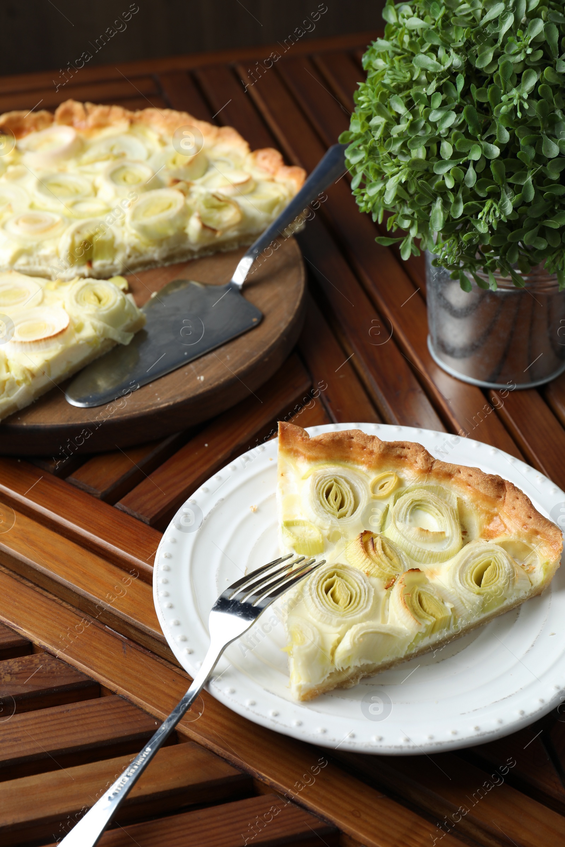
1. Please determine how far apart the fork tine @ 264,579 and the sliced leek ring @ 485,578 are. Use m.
about 0.091 meters
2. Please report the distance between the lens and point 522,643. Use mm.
about 488 millimeters
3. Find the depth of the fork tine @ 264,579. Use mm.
about 488 millimeters
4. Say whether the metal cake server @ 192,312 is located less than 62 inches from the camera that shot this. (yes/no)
yes
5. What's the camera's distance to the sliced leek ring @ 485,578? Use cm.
about 49.1 centimeters
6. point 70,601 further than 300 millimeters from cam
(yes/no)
yes
